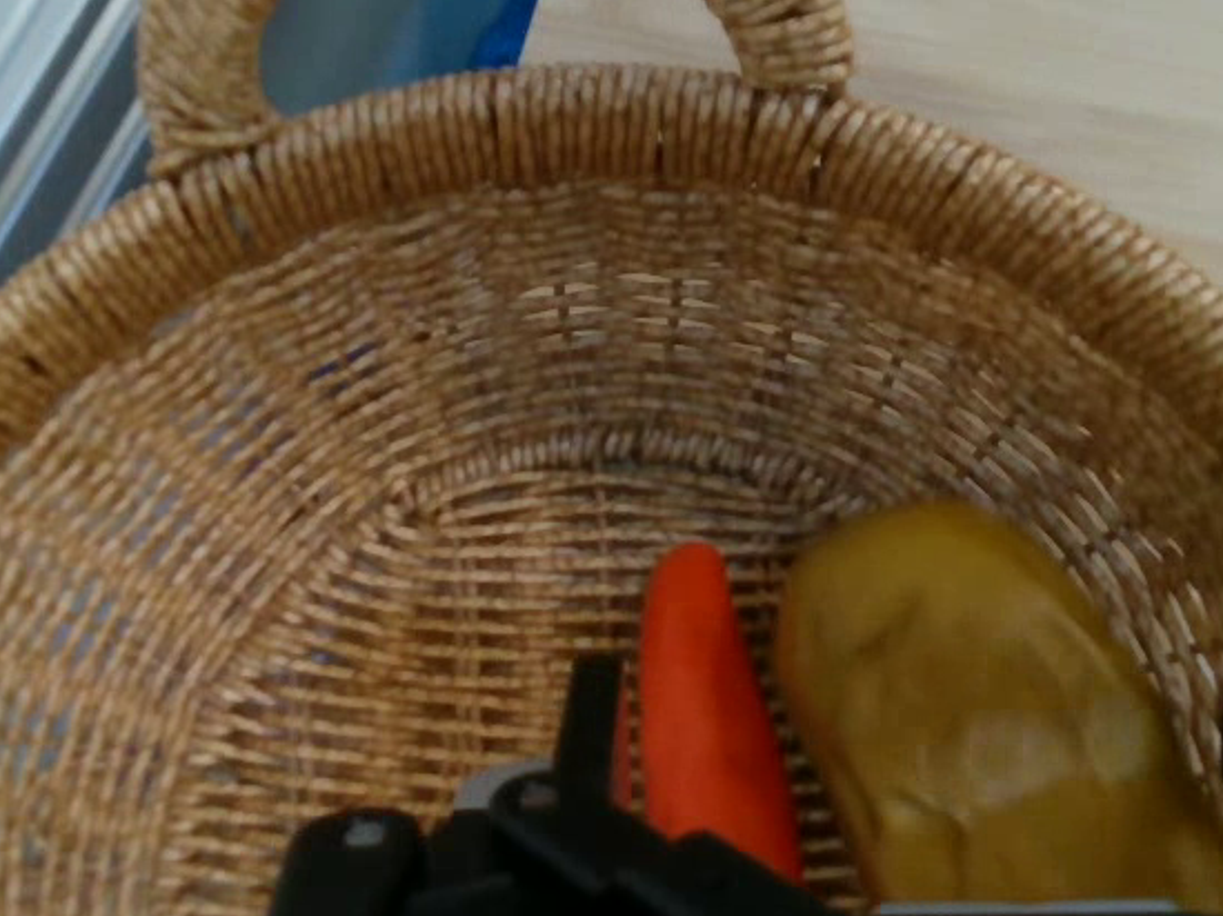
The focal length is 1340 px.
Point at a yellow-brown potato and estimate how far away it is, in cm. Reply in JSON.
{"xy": [988, 703], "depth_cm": 19.9}
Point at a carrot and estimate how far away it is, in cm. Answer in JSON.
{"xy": [701, 719], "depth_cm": 22.5}
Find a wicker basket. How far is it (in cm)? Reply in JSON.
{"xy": [287, 508], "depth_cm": 26.4}
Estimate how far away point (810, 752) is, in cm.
21.4
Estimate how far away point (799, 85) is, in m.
0.203
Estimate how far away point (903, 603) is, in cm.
20.5
